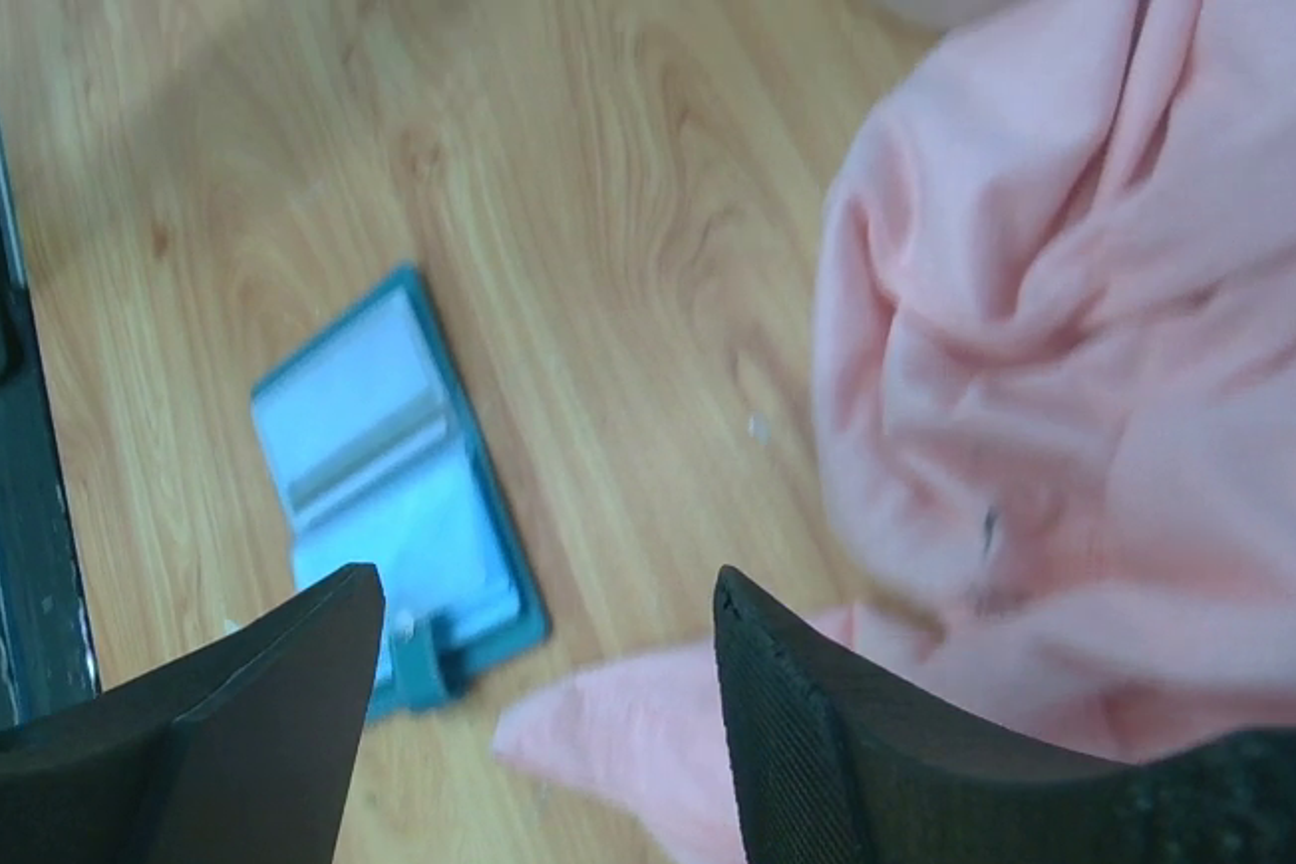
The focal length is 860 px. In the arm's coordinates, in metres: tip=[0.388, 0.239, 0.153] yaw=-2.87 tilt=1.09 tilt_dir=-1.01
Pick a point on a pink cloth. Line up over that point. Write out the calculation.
Pink cloth: pixel (1122, 287)
Spot straight below the gripper: (758, 591)
Error right in the image ≈ 0.099 m
Error up in the image ≈ 0.071 m
Image right, in the arm's axes = (cos(yaw), sin(yaw)) = (cos(-2.87), sin(-2.87)) = (-0.963, -0.268)
Image up, in the arm's axes = (-sin(yaw), cos(yaw)) = (0.268, -0.963)
Move = error right × image right + error up × image up = 0.099 × (-0.963, -0.268) + 0.071 × (0.268, -0.963) = (-0.076, -0.095) m
New position = tip + move = (0.388, 0.239) + (-0.076, -0.095) = (0.312, 0.144) m
Length of the move = √((-0.076)² + (-0.095)²) = 0.122 m
Lined up already (within 0.02 m)? 0.122 ≥ 0.02, so no
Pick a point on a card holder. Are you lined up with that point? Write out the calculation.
Card holder: pixel (366, 428)
Spot straight below the gripper: (758, 591)
Error right in the image ≈ -0.153 m
Error up in the image ≈ 0.064 m
Image right, in the arm's axes = (cos(yaw), sin(yaw)) = (cos(-2.87), sin(-2.87)) = (-0.963, -0.268)
Image up, in the arm's axes = (-sin(yaw), cos(yaw)) = (0.268, -0.963)
Move = error right × image right + error up × image up = -0.153 × (-0.963, -0.268) + 0.064 × (0.268, -0.963) = (0.164, -0.021) m
New position = tip + move = (0.388, 0.239) + (0.164, -0.021) = (0.552, 0.218) m
Length of the move = √(0.164² + (-0.021)²) = 0.165 m
Lined up (within 0.02 m)? 0.165 ≥ 0.02, so no
